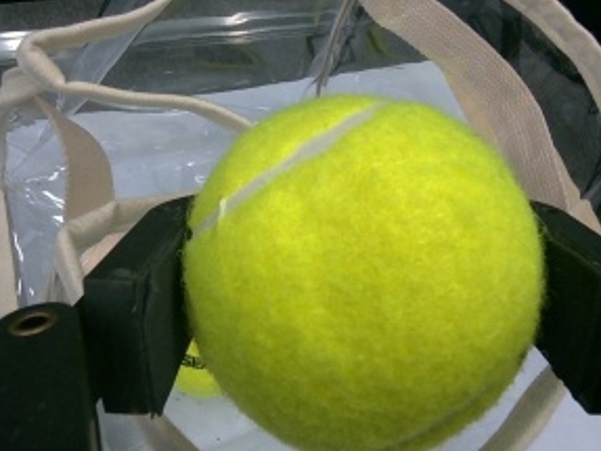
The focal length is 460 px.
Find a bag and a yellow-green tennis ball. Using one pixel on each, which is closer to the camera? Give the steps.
Bag: at (459, 36), depth ≈ 21.8 cm
Yellow-green tennis ball: at (365, 246), depth ≈ 6.7 cm
Compare the depths: 6.7 < 21.8
Closer to the camera: yellow-green tennis ball
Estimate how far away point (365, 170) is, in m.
0.070
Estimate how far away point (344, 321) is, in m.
0.067
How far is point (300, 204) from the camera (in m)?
0.070
